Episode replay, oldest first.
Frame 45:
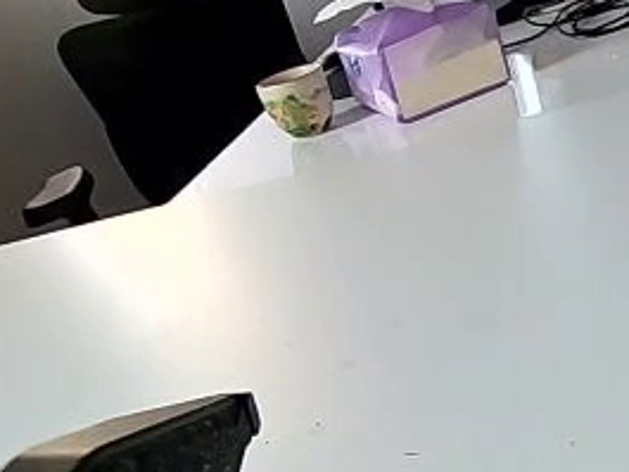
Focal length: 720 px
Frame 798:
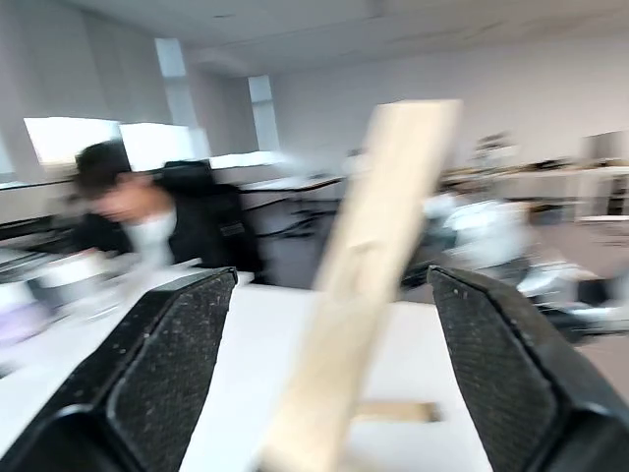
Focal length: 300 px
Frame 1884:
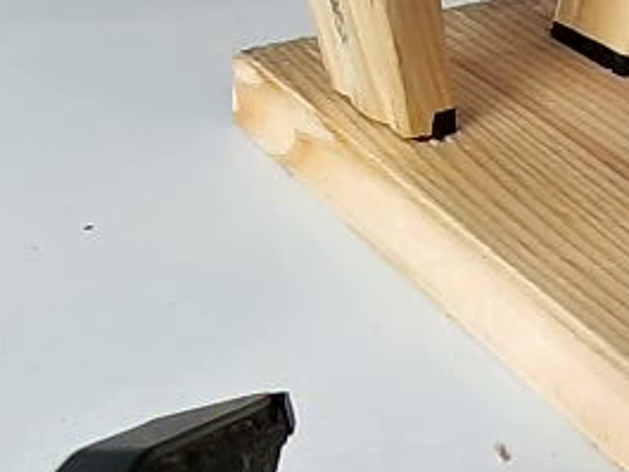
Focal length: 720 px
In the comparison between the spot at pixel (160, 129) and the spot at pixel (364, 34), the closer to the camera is the spot at pixel (364, 34).
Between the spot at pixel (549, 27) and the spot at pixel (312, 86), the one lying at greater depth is the spot at pixel (549, 27).
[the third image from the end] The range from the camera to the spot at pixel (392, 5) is 64 centimeters.
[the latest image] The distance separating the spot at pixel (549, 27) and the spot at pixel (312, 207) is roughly 13 centimeters.
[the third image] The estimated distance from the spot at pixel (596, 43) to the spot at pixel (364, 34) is 10 centimeters.
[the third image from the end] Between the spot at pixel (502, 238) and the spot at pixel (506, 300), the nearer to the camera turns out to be the spot at pixel (506, 300).
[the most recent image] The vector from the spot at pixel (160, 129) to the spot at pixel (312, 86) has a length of 6 centimeters.
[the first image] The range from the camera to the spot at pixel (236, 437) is 10 centimeters.
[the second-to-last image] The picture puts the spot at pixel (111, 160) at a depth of 87 centimeters.
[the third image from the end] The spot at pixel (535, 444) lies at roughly 21 centimeters from the camera.
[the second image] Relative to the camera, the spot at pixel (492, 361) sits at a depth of 6 centimeters.
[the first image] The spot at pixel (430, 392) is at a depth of 26 centimeters.
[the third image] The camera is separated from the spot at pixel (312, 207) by 24 centimeters.
